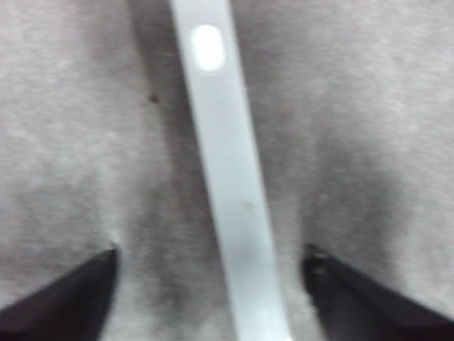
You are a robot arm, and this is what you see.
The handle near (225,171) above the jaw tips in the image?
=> Yes.
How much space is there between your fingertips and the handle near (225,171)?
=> 0.039 metres.
